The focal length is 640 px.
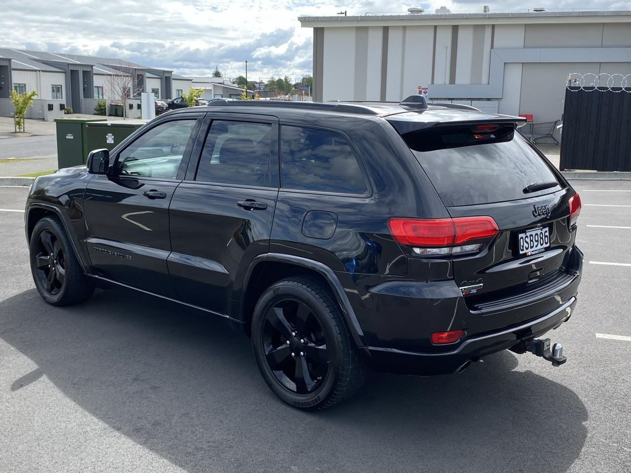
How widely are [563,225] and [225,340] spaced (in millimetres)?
2630

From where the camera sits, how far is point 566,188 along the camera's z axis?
4121 millimetres

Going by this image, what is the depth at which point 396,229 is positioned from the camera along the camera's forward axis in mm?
3277

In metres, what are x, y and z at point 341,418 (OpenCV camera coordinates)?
(0.15, 1.07, 3.80)

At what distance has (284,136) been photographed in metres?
3.99

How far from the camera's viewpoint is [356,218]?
3420 mm

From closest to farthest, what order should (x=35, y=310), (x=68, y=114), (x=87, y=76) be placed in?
(x=35, y=310)
(x=68, y=114)
(x=87, y=76)

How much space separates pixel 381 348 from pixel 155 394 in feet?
5.10

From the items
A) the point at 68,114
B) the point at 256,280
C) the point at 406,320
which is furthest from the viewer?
the point at 68,114

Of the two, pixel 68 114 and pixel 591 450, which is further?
pixel 68 114

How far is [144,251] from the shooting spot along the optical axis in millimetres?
4715

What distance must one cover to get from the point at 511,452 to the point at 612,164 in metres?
14.0

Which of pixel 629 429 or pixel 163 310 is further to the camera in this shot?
pixel 163 310

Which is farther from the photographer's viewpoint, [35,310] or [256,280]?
[35,310]

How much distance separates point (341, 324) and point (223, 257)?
3.28 ft

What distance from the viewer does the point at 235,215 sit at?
13.2ft

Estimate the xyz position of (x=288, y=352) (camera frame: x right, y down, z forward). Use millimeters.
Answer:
(-162, 699, 3869)

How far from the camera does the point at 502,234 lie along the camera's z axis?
3.38 meters

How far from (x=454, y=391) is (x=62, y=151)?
39.0 feet

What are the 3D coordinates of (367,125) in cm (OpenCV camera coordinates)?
(29, -62, 359)

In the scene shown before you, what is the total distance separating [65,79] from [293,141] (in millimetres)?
65008

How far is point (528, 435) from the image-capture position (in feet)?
11.7

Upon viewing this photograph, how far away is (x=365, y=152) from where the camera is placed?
3535 mm
